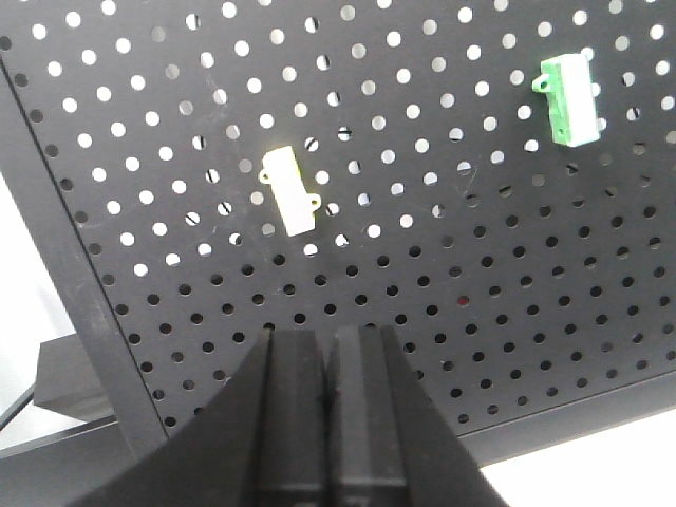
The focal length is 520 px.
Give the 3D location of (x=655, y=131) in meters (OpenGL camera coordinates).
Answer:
(0.148, 0.045, -0.238)

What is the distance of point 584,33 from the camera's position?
0.226m

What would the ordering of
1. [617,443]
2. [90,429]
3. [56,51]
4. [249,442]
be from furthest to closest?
[90,429], [617,443], [56,51], [249,442]

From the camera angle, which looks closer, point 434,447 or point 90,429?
point 434,447

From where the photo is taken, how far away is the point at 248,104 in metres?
0.227

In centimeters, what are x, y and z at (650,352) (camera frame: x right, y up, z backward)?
(16.3, -6.2, -26.6)

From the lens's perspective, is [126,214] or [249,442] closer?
[249,442]

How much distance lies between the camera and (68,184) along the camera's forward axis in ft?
0.772

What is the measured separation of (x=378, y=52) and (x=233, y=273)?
11.8 centimetres

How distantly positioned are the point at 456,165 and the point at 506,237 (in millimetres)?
43

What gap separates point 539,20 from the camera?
0.732ft

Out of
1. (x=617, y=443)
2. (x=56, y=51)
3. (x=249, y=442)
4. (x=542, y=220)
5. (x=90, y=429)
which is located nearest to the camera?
(x=249, y=442)

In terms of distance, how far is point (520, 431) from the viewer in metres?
0.274

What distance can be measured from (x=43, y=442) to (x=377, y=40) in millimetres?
284

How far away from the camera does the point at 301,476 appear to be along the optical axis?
0.237 ft

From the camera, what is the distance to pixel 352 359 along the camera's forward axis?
0.095 metres

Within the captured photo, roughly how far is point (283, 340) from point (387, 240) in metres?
0.146

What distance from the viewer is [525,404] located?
0.885 ft

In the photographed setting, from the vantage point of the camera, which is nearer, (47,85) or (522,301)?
(47,85)

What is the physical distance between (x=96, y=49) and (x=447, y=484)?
217 mm

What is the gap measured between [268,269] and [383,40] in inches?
4.49

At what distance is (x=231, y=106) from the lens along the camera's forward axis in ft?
0.743

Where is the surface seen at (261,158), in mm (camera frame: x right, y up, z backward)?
(-29, 32, -233)
